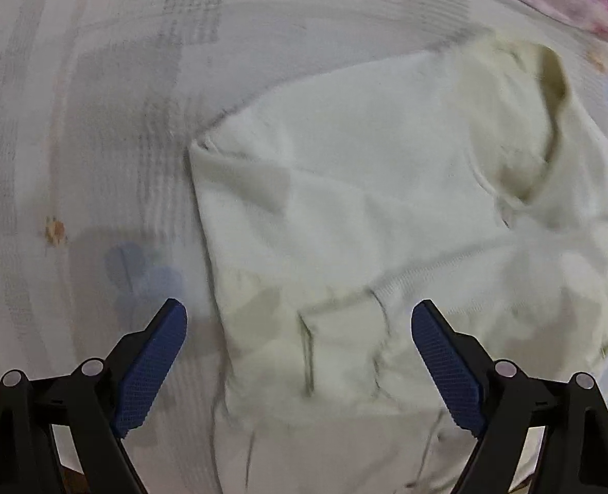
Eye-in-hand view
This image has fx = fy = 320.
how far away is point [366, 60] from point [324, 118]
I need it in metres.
0.065 metres
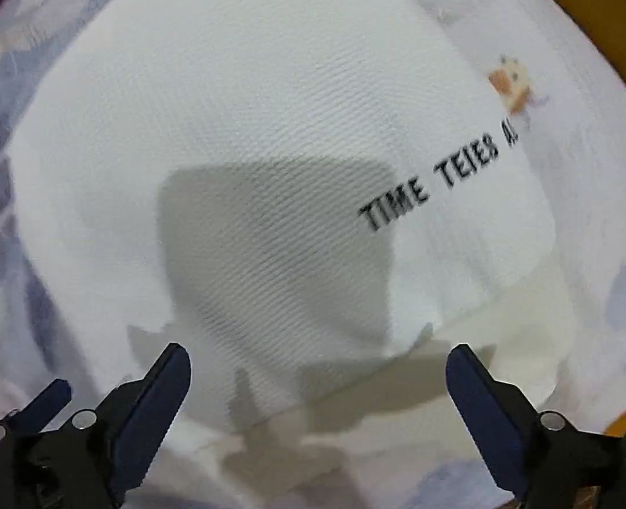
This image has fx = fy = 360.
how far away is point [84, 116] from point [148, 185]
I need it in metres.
0.069 metres
